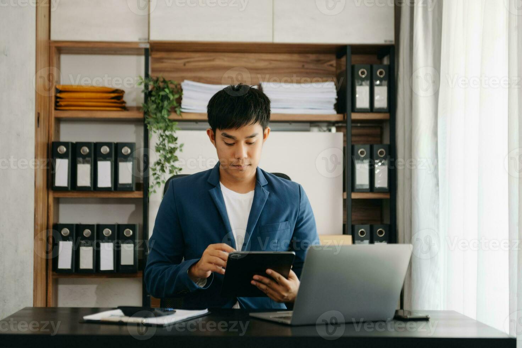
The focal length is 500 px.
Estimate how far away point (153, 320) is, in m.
1.119
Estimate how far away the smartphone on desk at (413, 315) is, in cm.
123.1
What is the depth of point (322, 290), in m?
1.111
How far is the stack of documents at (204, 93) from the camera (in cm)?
286.9
